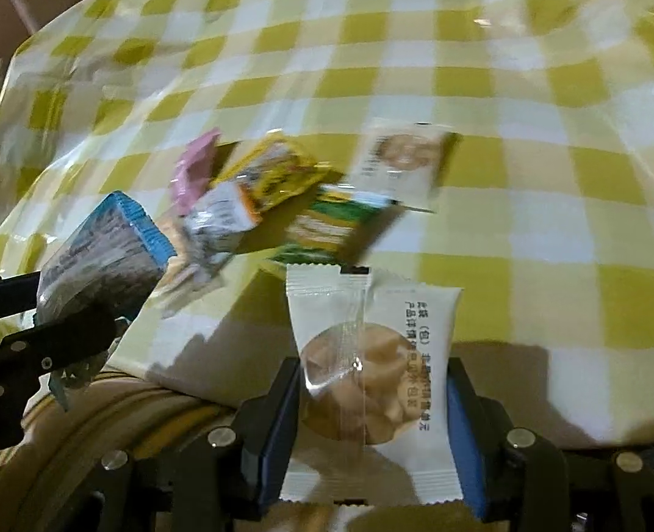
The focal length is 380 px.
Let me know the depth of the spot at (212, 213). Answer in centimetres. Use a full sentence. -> The distance between the camera and the spot at (212, 213) comes out to 24.5cm.
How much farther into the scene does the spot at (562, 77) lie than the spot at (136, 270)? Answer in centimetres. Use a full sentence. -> In this image, the spot at (562, 77) is behind the spot at (136, 270) by roughly 13.1cm.
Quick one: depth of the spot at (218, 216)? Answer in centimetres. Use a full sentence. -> The depth at the spot at (218, 216) is 24.3cm.
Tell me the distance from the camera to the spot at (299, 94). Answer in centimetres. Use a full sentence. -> The spot at (299, 94) appears at a camera distance of 34.2cm.
